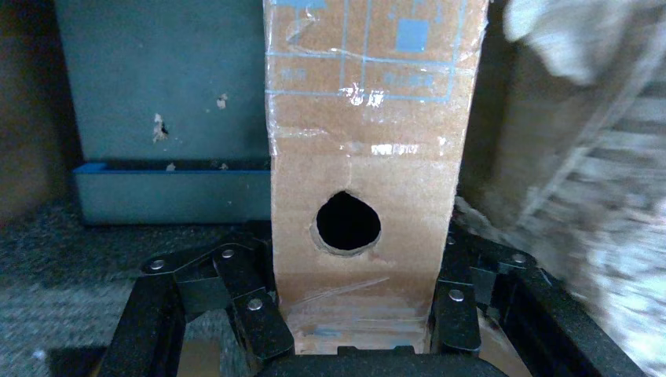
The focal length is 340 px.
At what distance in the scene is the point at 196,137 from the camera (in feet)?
0.79

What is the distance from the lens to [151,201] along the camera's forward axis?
236 millimetres

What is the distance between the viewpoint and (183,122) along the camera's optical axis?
23.8cm

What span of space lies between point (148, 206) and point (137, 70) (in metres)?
0.09

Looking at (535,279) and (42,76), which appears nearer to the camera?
(535,279)

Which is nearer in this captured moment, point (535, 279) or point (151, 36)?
point (535, 279)

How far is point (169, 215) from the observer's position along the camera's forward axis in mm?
241

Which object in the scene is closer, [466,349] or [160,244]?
[466,349]

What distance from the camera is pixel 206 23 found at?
21.8 centimetres

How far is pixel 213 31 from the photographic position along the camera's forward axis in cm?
22.0

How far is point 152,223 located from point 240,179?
7.0 centimetres

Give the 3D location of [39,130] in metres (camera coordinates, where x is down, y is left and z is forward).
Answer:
(-0.040, 0.189, 0.217)

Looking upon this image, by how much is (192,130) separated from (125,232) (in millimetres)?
83

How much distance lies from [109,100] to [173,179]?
0.07m

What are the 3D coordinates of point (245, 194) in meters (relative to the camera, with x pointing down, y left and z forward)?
(0.001, 0.064, 0.243)

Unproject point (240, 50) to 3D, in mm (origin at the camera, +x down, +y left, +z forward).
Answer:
(-94, 63, 227)

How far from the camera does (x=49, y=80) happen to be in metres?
0.21

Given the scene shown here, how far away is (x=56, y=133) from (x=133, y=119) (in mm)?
49

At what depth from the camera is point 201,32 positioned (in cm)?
21.9

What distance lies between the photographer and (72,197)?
9.35 inches

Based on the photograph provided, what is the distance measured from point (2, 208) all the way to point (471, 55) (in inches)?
10.75
